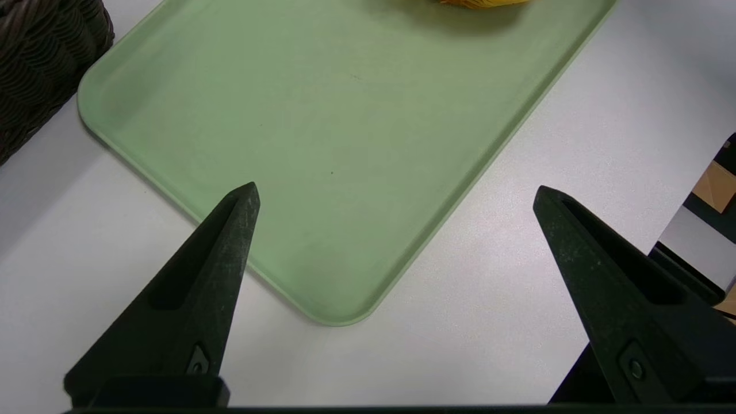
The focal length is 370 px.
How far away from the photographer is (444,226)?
281mm

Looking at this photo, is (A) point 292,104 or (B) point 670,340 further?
(A) point 292,104

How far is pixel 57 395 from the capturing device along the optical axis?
247mm

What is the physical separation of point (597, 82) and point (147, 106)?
362 mm

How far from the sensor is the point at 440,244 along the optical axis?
0.28 metres

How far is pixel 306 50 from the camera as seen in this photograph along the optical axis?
294 mm

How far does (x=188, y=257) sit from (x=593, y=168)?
31.0 centimetres

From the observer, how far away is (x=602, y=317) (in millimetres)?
86

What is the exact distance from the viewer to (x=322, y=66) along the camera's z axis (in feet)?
0.96

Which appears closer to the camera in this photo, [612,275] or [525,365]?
[612,275]

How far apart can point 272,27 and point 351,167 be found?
131 millimetres

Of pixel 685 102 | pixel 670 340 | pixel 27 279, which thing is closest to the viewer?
pixel 670 340

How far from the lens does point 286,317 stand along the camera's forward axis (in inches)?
10.41

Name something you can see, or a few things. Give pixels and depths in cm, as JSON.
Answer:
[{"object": "dark basket", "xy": [46, 69], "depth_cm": 23.9}]

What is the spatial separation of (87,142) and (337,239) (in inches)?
7.91

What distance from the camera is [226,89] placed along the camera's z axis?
28.5 cm

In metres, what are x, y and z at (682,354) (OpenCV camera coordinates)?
(0.055, 0.025, 0.064)

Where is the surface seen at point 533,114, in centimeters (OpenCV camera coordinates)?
(13.5, -7.8, 30.0)
